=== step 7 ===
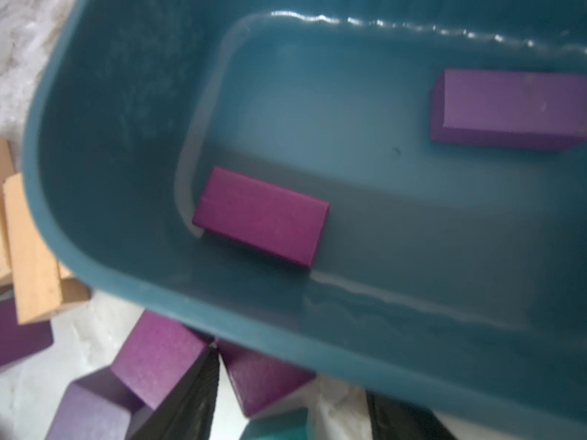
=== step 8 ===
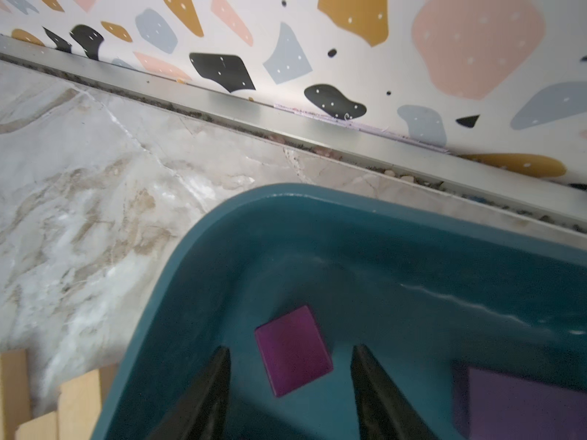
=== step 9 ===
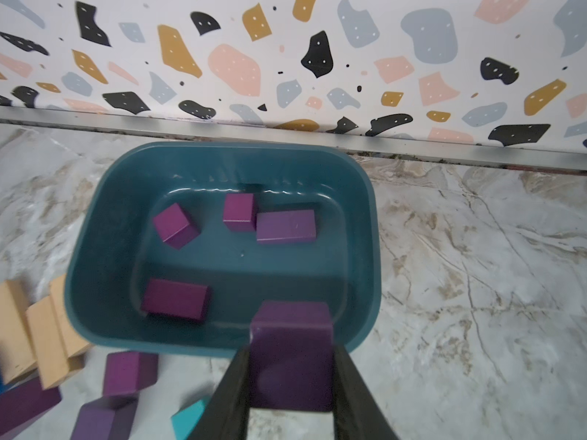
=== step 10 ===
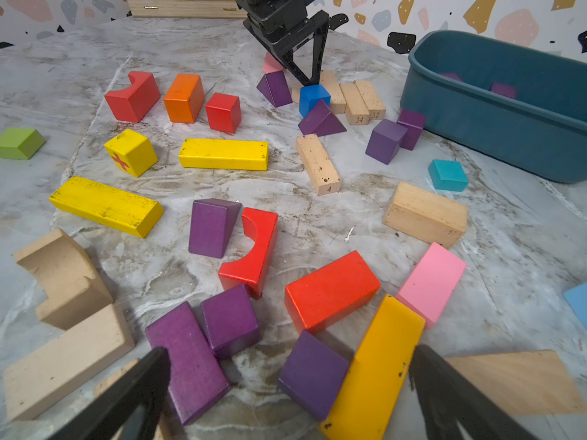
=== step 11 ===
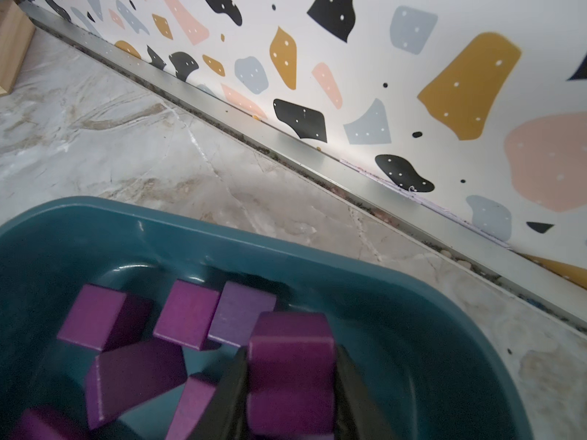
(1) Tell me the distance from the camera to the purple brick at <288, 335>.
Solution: 8.5 centimeters
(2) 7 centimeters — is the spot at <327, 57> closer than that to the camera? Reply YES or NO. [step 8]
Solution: NO
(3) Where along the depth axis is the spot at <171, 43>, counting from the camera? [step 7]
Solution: 11.5 centimeters
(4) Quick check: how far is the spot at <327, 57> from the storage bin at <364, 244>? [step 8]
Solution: 11.9 centimeters
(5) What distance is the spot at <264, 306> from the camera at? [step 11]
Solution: 13.4 centimeters
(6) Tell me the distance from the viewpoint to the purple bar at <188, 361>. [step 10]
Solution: 14.6 centimeters
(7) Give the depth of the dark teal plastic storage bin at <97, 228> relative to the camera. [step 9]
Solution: 21.5 centimeters
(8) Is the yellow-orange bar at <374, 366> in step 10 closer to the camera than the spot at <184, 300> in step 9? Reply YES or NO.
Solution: YES
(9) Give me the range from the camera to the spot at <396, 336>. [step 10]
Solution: 16.0 centimeters
